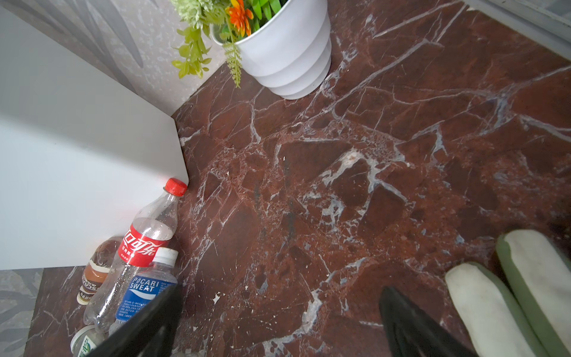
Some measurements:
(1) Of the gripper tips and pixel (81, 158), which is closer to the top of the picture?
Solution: pixel (81, 158)
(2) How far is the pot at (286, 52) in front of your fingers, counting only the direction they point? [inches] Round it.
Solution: 7 in
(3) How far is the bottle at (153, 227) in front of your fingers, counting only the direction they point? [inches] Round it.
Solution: 7 in
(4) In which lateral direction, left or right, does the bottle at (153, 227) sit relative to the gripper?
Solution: left
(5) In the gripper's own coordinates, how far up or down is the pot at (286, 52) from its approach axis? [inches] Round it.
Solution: up by 4 in
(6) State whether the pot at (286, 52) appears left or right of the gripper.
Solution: right
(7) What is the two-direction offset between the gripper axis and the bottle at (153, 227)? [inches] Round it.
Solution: left by 7 in / down by 4 in
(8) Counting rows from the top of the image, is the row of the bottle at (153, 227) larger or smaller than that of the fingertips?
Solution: smaller
